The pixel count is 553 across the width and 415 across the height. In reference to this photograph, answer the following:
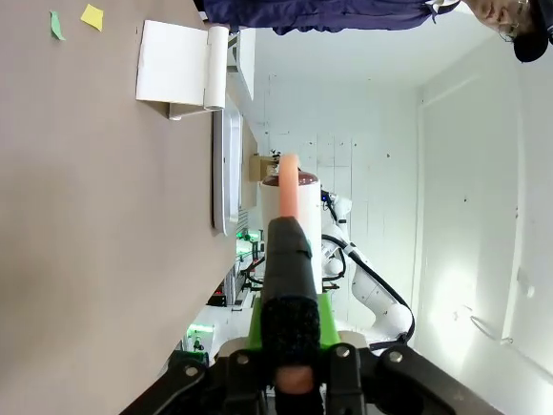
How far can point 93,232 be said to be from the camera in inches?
11.18

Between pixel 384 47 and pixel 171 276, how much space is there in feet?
10.798

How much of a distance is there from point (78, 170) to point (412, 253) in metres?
4.193

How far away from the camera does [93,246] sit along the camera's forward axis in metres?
0.284

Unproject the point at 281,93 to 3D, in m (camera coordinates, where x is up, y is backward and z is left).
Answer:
(1.402, -4.093, -0.054)

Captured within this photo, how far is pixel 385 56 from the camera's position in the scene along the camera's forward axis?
3232 millimetres

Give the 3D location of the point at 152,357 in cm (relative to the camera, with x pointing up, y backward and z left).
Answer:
(-19.4, -40.4, 16.7)

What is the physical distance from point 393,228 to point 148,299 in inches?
154.74

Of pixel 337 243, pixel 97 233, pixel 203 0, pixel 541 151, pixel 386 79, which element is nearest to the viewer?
pixel 97 233

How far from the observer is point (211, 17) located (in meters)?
0.750

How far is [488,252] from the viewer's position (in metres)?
2.390

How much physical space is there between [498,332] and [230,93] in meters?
2.490

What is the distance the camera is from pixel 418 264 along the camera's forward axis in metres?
3.969

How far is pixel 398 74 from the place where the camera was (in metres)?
3.563

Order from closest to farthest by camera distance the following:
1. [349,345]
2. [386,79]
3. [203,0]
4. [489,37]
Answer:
[349,345] → [203,0] → [489,37] → [386,79]

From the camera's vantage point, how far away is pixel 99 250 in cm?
29.3

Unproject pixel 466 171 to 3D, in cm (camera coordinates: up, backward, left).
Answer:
(35.2, -279.8, -172.5)

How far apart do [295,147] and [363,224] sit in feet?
4.103

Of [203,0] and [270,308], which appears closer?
[270,308]

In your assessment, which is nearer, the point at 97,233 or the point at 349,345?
the point at 349,345

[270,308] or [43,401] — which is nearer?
[270,308]

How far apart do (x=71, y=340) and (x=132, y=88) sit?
26.8 centimetres

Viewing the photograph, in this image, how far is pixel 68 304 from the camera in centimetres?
23.4
